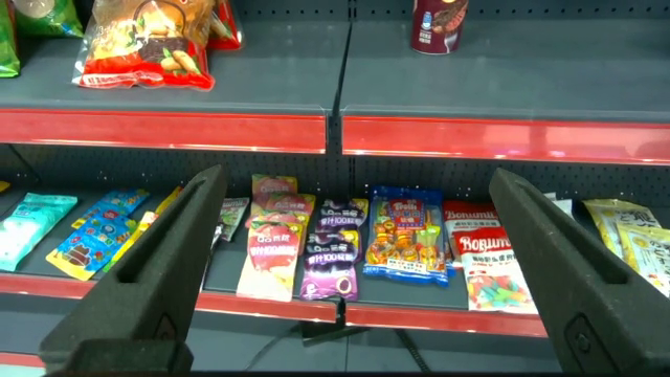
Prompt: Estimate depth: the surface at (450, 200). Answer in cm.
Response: about 80.7 cm

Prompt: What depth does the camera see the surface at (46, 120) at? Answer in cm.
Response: about 39.8 cm

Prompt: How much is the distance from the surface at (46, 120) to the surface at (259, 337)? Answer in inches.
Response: about 29.6 in

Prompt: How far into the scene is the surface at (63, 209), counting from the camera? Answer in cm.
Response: about 81.3 cm

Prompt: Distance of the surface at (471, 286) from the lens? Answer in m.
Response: about 0.645 m

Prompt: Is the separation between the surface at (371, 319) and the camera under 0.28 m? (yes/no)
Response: no

